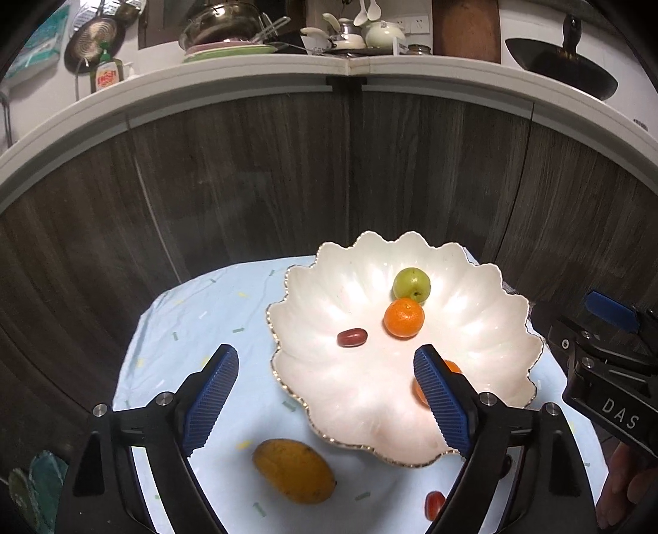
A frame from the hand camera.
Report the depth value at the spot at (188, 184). 34.7 cm
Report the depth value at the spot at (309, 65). 36.0 cm
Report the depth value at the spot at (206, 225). 40.5 cm
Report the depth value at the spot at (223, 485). 14.8 cm
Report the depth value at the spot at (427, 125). 38.5 cm
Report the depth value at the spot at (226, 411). 20.9 cm
